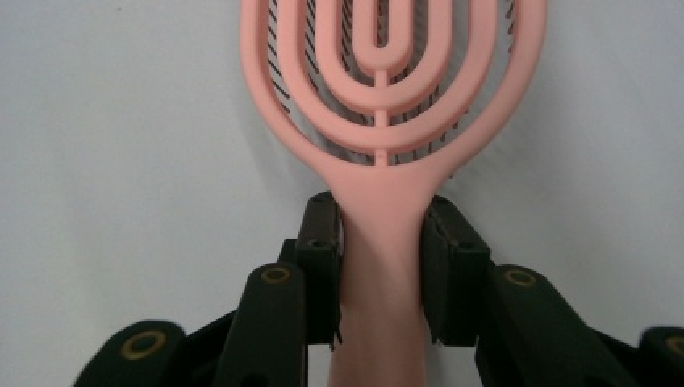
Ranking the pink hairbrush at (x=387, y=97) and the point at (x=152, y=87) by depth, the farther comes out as the point at (x=152, y=87).
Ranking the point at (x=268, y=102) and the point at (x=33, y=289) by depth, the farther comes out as the point at (x=33, y=289).
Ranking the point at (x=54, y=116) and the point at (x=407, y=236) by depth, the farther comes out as the point at (x=54, y=116).
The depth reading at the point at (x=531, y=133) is 115 millimetres.
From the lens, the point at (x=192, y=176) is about 121 millimetres away.
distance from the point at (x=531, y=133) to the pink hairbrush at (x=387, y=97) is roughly 68 millimetres
